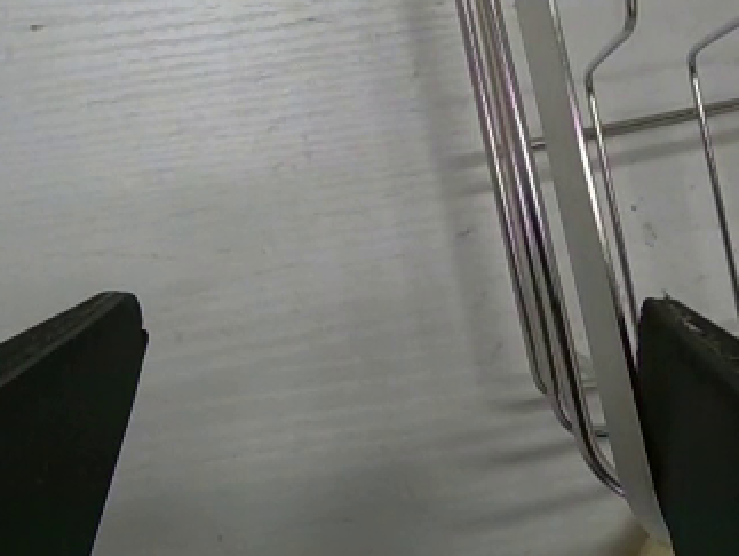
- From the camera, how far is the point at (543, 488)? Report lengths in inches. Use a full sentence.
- The distance from the camera to the point at (543, 488) is 9.9 inches.
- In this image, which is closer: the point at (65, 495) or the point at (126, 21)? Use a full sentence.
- Of the point at (126, 21) and the point at (65, 495), the one nearer the lens is the point at (65, 495).
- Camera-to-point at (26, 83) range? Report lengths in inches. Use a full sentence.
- In camera coordinates, the point at (26, 83) has a depth of 8.9 inches.
